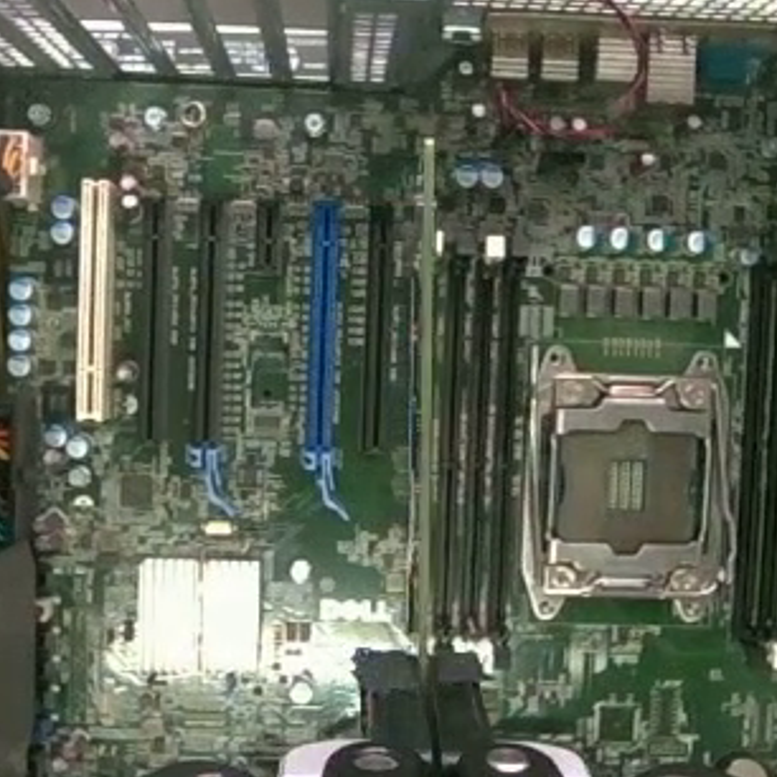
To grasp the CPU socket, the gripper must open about 7.7 cm.
